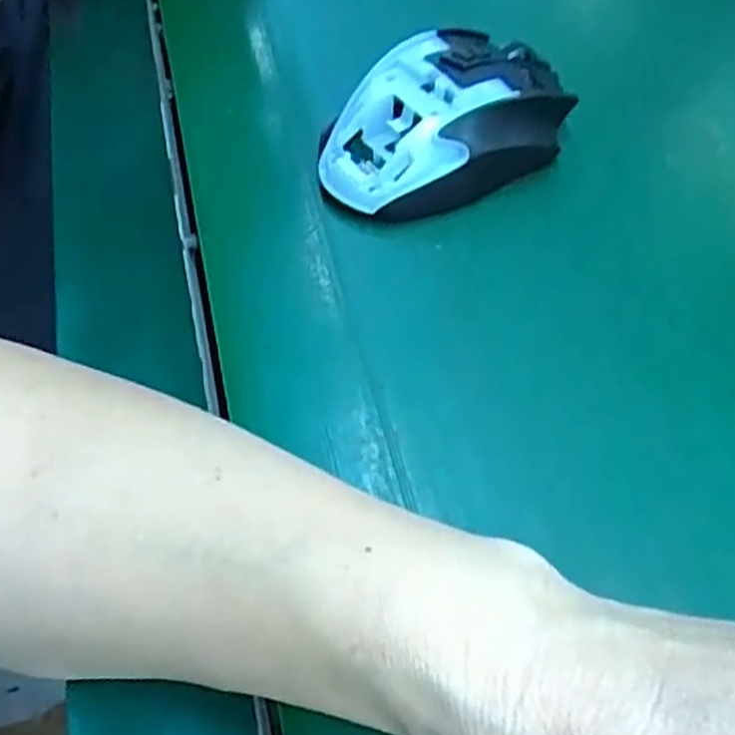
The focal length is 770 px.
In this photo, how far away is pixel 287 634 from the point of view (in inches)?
6.45

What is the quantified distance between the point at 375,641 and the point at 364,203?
0.19m

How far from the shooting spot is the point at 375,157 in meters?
0.32

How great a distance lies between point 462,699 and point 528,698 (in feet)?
0.04

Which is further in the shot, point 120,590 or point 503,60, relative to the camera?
point 503,60

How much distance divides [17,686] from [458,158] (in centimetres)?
91.4

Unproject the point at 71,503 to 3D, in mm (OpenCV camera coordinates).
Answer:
(-68, 31, 176)

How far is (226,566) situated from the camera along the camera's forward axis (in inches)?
6.66

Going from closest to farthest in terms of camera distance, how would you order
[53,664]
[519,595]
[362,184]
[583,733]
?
[583,733] → [519,595] → [53,664] → [362,184]

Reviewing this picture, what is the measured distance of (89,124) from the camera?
44.5 centimetres

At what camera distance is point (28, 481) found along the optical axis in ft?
0.57

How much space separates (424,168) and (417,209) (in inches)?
0.67

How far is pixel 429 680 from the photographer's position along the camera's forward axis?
15.4cm

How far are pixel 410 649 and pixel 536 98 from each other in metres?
0.24

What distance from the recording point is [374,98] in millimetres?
310

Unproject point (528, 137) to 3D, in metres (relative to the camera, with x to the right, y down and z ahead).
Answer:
(0.066, -0.094, 0.318)

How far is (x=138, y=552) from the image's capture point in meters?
0.17

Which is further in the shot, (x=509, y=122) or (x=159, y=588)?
(x=509, y=122)

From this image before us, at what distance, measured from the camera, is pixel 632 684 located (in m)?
0.15

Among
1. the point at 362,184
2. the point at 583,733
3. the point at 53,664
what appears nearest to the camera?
the point at 583,733

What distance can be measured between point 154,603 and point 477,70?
241mm

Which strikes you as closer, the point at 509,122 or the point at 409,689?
the point at 409,689

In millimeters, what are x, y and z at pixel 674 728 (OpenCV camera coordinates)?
(57, 67, 143)
